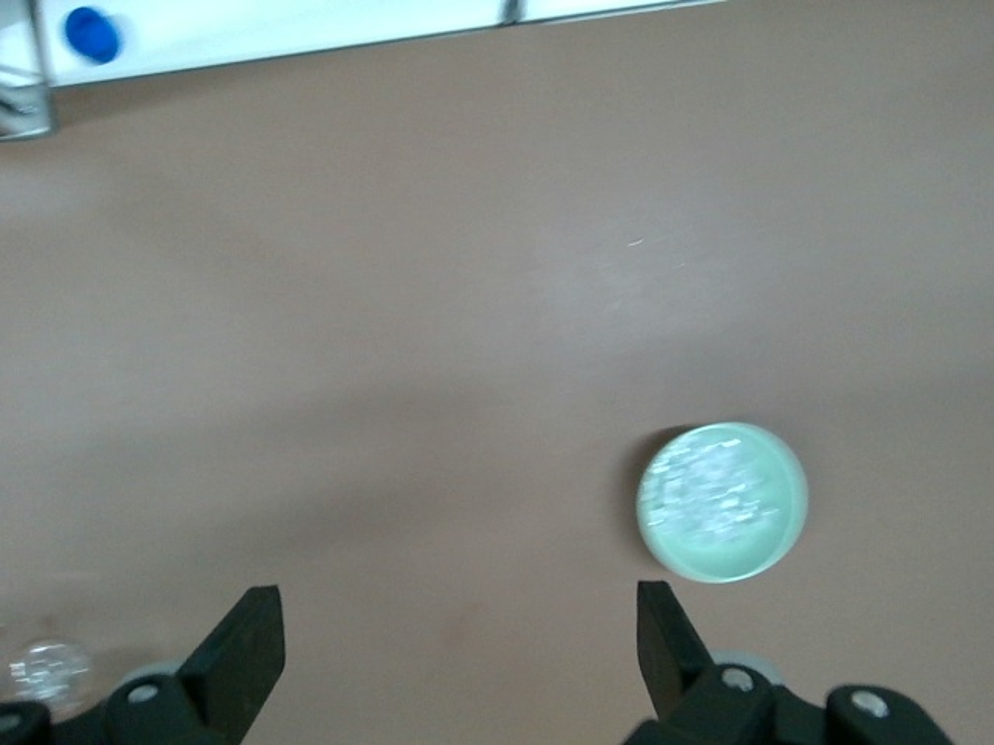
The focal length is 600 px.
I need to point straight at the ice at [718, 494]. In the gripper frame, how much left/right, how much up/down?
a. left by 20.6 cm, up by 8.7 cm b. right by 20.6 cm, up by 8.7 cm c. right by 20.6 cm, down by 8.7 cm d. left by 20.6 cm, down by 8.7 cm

c

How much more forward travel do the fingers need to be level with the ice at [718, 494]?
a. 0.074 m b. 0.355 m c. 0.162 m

b

